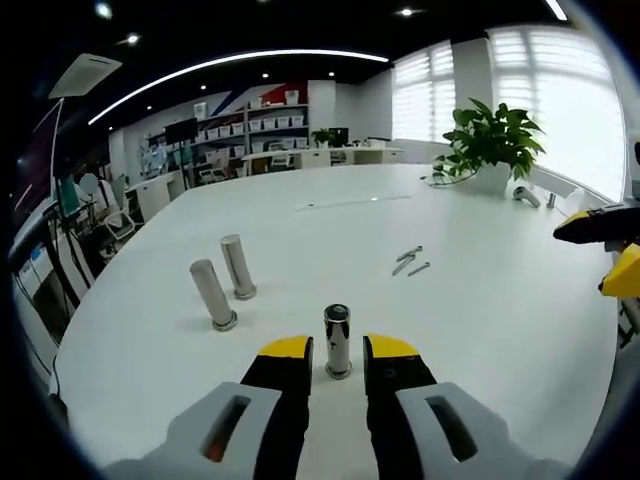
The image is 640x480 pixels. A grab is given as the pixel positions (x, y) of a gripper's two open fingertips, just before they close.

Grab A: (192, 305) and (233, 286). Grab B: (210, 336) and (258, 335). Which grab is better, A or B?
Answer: A

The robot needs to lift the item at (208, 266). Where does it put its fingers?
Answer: [[194, 297], [230, 294]]

